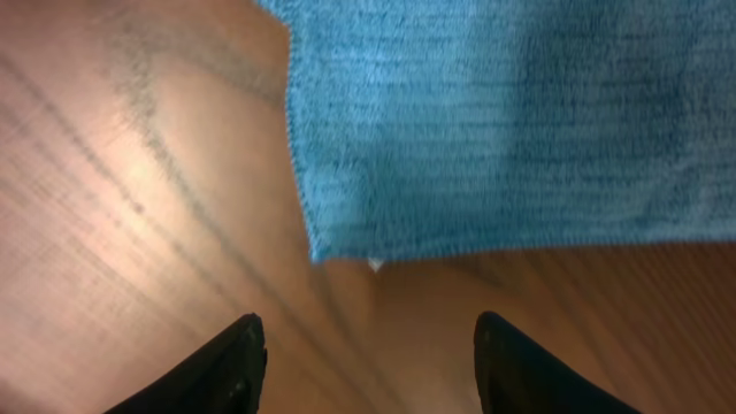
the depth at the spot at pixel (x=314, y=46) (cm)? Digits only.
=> 13.3
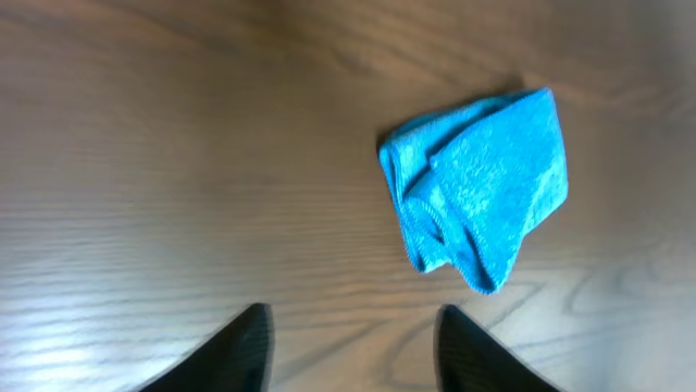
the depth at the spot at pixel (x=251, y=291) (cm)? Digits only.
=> 21.6
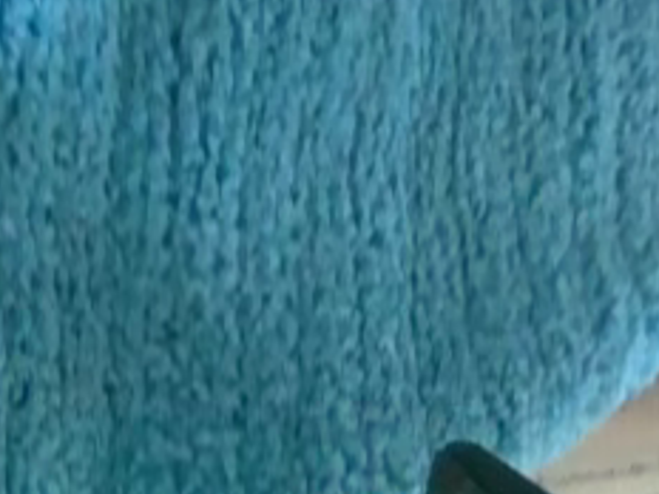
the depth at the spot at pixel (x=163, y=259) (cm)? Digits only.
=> 9.6
